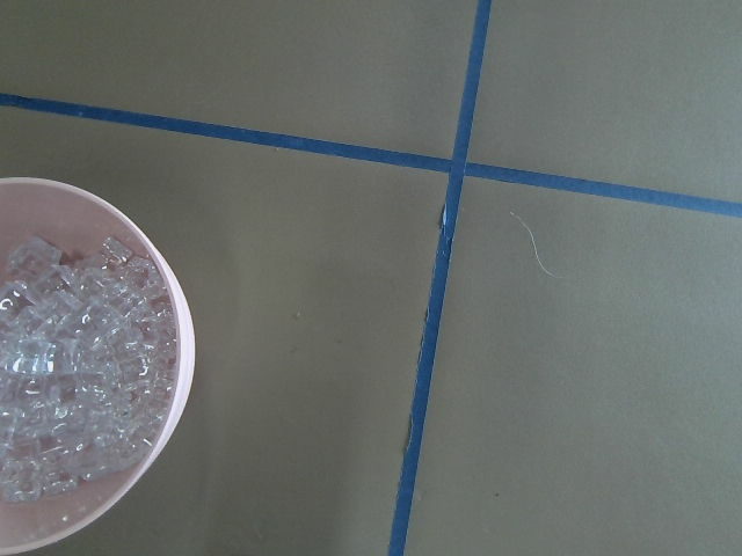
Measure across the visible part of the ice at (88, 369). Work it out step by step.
Real size ≈ 14.5 cm
Edge pixels: (88, 255), (88, 481)
Apparent size = 481 - 255 = 226 px
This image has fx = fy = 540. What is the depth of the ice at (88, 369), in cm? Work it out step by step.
Depth = focal length × real size / apparent size = 540 × 14.5 / 226 = 34.6 cm
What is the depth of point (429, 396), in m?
0.371
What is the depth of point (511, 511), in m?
0.358
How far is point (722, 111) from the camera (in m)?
0.391
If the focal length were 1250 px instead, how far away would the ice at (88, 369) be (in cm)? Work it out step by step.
Depth = focal length × real size / apparent size = 1250 × 14.5 / 226 = 80.2 cm
